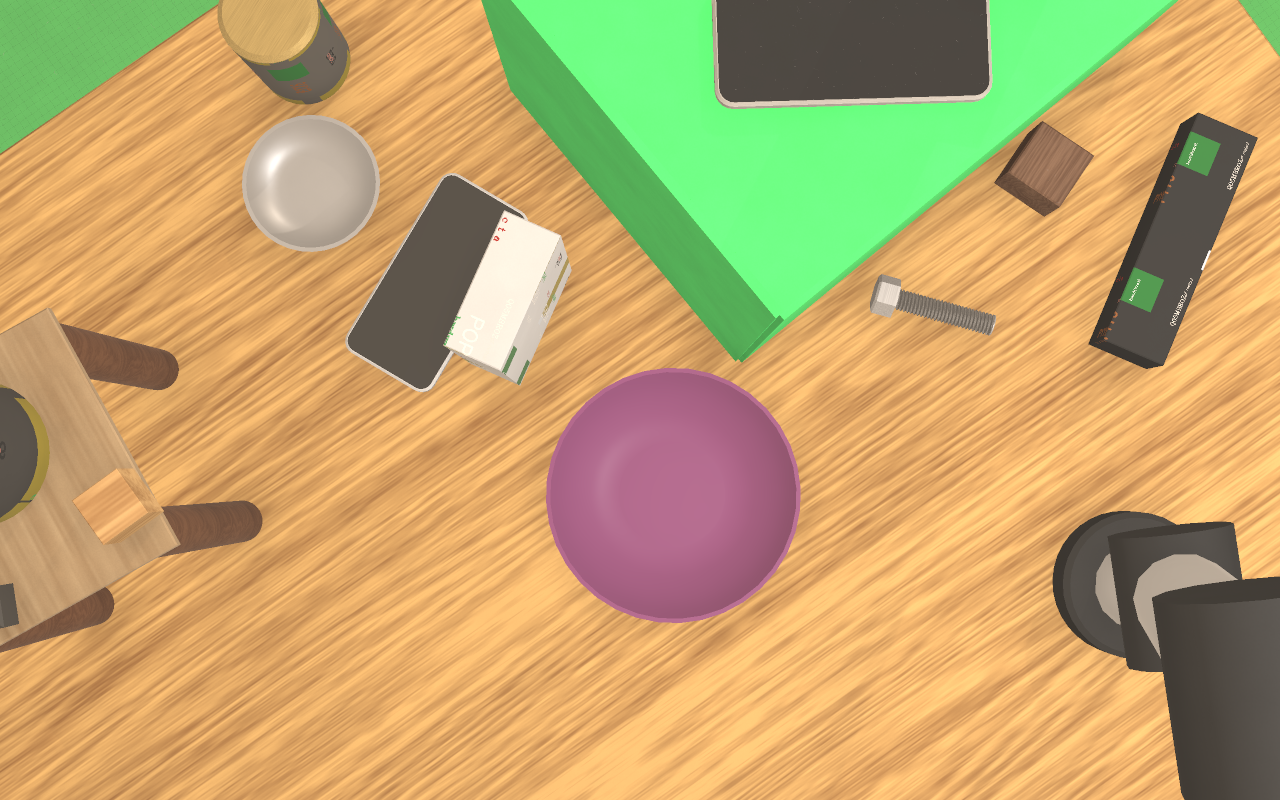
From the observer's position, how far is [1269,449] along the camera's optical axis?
1113 mm

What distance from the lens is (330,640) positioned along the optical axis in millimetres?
1105

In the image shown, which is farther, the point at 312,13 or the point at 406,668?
the point at 406,668

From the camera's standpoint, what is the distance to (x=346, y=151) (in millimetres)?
1114

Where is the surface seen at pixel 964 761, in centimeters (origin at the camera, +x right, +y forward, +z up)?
(23.2, 110.2, -25.9)

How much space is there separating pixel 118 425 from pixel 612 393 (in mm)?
359

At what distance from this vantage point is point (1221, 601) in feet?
2.047

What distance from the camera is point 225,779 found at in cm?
110.0

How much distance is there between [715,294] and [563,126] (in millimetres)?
160

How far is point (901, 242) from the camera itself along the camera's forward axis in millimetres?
1119

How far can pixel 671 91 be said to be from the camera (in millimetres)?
804

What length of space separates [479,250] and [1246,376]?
0.562 meters

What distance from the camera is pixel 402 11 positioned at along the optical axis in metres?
1.126

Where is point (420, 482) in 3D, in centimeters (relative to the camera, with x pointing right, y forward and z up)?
(-15.8, 111.0, -5.9)

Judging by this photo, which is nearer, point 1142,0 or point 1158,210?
point 1142,0

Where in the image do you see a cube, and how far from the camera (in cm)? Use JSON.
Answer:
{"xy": [117, 505], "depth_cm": 85.2}

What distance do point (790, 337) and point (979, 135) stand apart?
0.333 meters
